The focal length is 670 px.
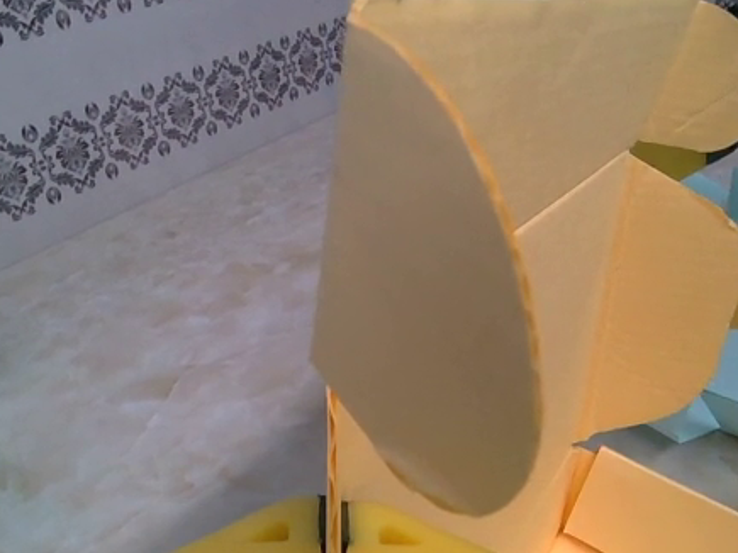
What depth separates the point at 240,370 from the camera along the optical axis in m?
0.397

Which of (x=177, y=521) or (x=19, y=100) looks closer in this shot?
(x=177, y=521)

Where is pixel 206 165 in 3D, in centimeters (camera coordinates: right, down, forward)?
(-16.8, -11.4, 68.1)

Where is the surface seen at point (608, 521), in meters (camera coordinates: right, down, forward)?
(0.080, 0.082, 0.224)

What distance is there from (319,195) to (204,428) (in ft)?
0.962

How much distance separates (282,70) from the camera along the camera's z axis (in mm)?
729

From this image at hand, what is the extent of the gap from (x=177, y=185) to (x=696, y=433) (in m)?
0.514

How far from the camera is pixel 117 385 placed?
1.294ft

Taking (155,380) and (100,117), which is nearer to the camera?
(155,380)

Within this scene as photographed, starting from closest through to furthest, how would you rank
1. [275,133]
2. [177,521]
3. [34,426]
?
1. [177,521]
2. [34,426]
3. [275,133]

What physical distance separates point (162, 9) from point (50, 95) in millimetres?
134

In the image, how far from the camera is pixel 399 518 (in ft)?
0.271

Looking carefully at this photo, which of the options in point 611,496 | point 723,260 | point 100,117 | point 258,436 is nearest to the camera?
point 723,260

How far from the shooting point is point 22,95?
523 mm

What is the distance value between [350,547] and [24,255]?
564mm

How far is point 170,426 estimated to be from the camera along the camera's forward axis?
360mm

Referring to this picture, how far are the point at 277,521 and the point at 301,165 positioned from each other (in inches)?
24.06

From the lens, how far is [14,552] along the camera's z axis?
0.969 feet

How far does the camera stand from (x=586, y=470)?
0.747ft

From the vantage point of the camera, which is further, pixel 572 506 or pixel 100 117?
pixel 100 117

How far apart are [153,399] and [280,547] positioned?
330 mm

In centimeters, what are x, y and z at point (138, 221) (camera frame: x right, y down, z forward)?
(-21.0, -5.0, 59.8)

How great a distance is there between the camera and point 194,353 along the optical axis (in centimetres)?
41.7
